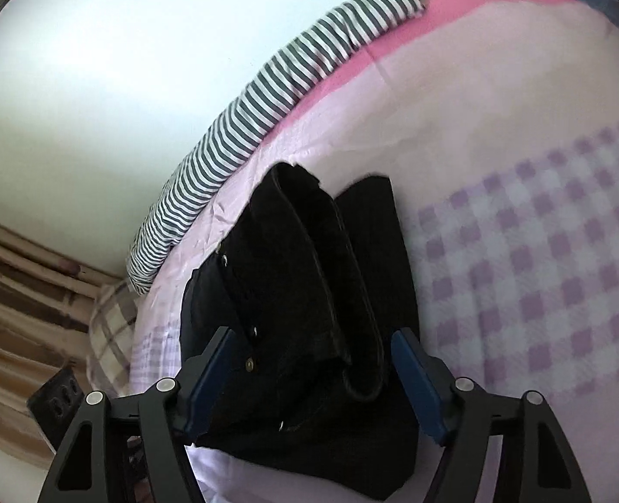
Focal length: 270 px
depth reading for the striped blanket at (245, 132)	0.418 m.
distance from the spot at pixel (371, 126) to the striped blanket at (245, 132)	0.258 m.
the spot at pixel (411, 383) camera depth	0.078 m.
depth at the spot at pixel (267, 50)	0.419 m.
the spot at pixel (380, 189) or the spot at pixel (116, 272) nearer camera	The spot at pixel (380, 189).
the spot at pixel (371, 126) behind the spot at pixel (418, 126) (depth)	0.044 m.
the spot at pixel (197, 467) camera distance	0.250 m.
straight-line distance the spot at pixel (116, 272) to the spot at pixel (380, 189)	1.345 m.
